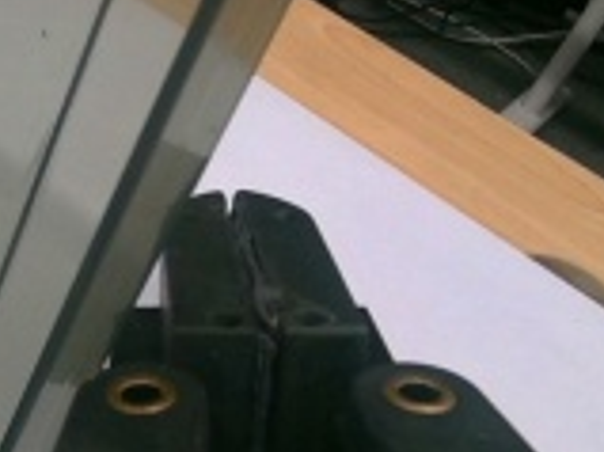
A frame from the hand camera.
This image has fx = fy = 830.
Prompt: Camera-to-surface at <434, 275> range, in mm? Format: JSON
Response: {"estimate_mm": 253}

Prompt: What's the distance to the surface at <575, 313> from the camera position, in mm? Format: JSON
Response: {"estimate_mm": 263}

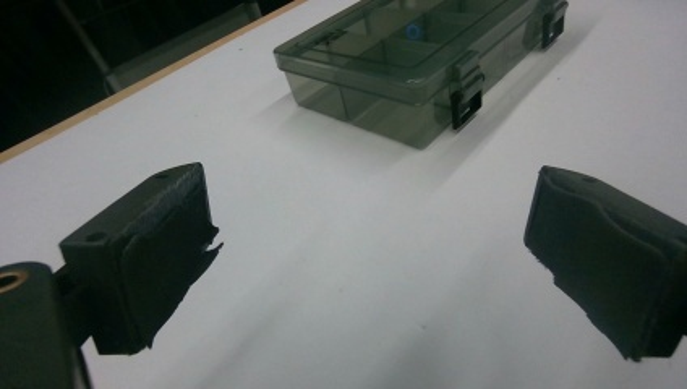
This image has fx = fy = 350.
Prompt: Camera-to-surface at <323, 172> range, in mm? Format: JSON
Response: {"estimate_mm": 220}

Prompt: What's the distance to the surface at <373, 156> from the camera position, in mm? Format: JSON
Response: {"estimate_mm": 221}

